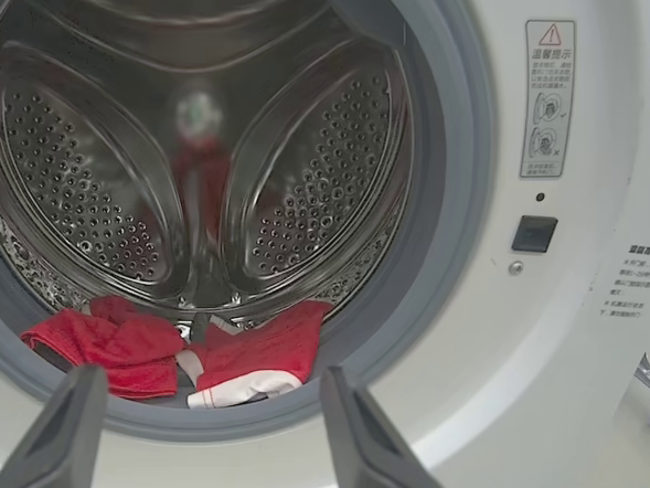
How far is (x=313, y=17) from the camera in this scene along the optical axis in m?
0.57

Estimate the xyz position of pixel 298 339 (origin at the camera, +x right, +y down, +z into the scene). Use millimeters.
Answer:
(-18, 66, 369)

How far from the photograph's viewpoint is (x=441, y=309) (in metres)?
0.35

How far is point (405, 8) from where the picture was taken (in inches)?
11.18

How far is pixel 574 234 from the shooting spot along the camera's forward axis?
33.3 cm

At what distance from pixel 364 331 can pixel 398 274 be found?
43mm

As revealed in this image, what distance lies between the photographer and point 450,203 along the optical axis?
1.037ft

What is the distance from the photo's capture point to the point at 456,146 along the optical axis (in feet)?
1.00

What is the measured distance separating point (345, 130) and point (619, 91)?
34.7cm

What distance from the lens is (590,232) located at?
33.0 centimetres

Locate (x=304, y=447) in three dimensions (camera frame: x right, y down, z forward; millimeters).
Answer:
(-13, 144, 367)

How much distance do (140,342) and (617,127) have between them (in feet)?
1.03

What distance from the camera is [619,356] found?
14.24 inches

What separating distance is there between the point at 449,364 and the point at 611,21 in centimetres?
20.0

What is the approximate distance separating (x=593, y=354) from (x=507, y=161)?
0.14 metres

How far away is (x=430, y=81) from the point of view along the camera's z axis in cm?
30.0

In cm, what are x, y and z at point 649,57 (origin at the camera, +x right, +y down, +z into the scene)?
(15.3, -8.7, 29.9)

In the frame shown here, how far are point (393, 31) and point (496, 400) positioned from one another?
0.753 feet
